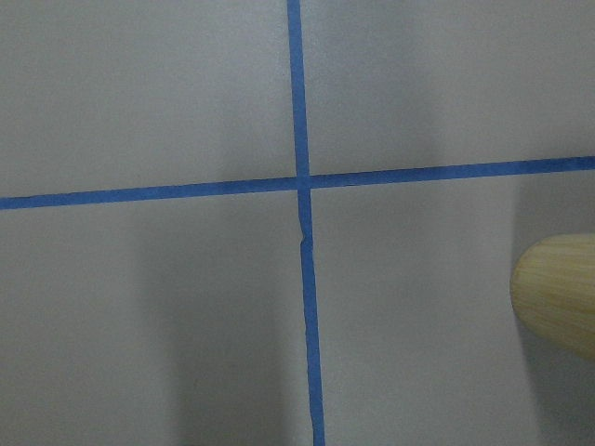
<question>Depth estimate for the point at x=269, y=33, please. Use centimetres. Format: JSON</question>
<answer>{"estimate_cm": 33.7}</answer>
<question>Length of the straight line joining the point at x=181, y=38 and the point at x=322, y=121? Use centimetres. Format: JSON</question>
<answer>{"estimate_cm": 13.0}</answer>
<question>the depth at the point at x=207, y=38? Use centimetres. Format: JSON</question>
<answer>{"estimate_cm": 34.0}</answer>
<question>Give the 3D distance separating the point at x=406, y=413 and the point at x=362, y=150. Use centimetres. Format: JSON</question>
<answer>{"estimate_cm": 20.4}</answer>
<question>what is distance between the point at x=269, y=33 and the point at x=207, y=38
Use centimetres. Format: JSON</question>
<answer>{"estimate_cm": 4.9}</answer>
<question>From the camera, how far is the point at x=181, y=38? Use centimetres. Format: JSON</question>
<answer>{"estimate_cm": 34.1}</answer>
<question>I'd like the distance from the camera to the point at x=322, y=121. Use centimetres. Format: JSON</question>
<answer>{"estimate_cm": 33.3}</answer>
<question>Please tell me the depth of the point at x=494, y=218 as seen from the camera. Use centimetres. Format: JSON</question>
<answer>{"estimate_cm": 32.3}</answer>
